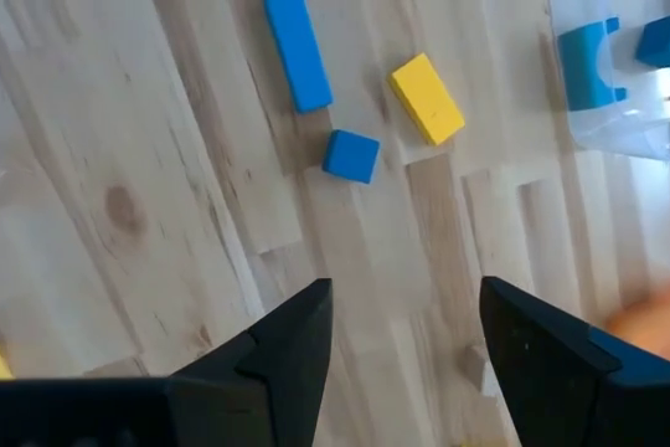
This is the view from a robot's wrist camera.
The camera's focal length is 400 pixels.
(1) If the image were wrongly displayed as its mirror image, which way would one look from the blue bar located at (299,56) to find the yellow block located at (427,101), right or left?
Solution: Left.
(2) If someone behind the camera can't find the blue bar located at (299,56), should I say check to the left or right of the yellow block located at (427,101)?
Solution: Left.
